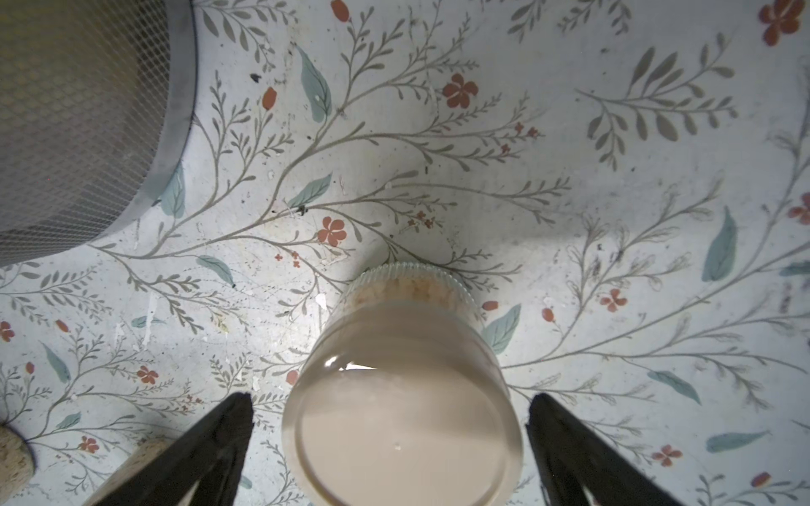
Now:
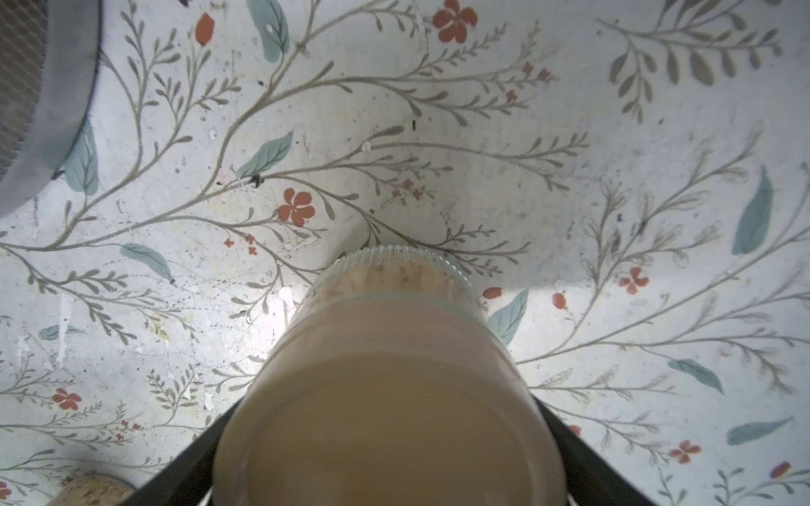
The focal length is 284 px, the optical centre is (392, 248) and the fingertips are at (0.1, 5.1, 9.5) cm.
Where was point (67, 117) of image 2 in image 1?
[168, 160]
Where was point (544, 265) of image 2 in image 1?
[534, 284]
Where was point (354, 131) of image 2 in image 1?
[379, 174]
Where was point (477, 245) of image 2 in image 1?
[477, 265]
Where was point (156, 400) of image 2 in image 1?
[215, 380]
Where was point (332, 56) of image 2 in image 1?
[364, 118]
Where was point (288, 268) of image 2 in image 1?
[323, 279]
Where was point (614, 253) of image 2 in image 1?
[595, 276]
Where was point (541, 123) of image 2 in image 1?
[530, 169]
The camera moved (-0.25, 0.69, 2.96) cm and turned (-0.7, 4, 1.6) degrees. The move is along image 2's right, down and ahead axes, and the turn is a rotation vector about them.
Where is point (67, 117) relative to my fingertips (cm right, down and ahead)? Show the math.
Match in image 1: (168, 160)
Lens distortion: small
With the camera's turn undone = (168, 160) rotated by (0.7, -4, -1.6) degrees = (130, 158)
Disparity in x = 130 − 67 = 63 px
Pixels from centre = 130 − 392 = -262 px
Depth = (focal length × move right − pixels from centre × move ahead) ÷ disparity = (284 × (-0.25) − (-262) × 2.96) ÷ 63 = (-71 − (-775.52)) ÷ 63 = 704.52 ÷ 63 = 11.2 cm
Right of the camera ≈ -12.8 cm
Down from the camera ≈ -4.9 cm
Offset = (right, down, depth) − fingertips = (-12.8, -4.9, 11.2) − (0.1, 5.1, 9.5) = (-12.9, -10.0, 1.7) cm
Between the fingers? no
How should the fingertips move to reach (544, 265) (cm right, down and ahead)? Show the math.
Match in image 1: (534, 284)
Lens distortion: small
With the camera's turn undone = (534, 284) rotated by (0.7, -4, -1.6) degrees = (511, 276)
Disparity in x = 511 − 544 = -33 px
Pixels from centre = 511 − 392 = 119 px
Depth = (focal length × move right − pixels from centre × move ahead) ÷ disparity = (284 × (-0.25) − 119 × 2.96) ÷ (-33) = (-71 − 352.24) ÷ (-33) = -423.24 ÷ (-33) = 12.8 cm
Right of the camera = (x − centre x) × depth ÷ focal length = (544 − 392) × 12.8 ÷ 284 = 6.9 cm
Down from the camera = (y − centre y) × depth ÷ focal length = (265 − 248) × 12.8 ÷ 284 = 0.8 cm
Offset = (right, down, depth) − fingertips = (6.9, 0.8, 12.8) − (0.1, 5.1, 9.5) = (6.8, -4.3, 3.3) cm
Between the fingers? no
